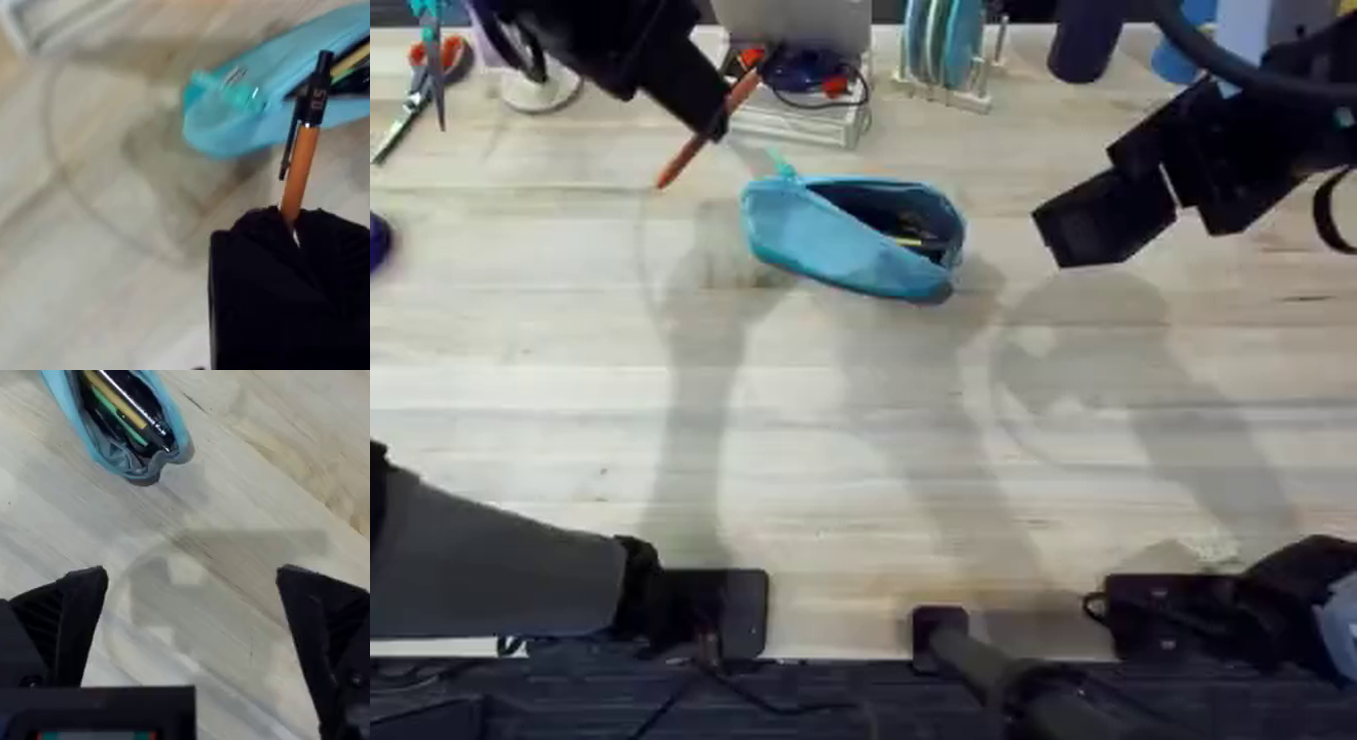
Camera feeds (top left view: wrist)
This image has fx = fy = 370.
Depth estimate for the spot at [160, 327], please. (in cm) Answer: 42.7 cm.
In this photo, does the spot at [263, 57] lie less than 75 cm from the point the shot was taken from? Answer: Yes.
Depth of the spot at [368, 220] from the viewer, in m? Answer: 0.411 m.
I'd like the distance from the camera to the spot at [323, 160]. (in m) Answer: 0.397 m.
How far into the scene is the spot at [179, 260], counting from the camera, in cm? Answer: 41.3 cm.
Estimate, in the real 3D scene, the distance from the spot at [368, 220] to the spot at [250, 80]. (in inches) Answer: 8.9 in.
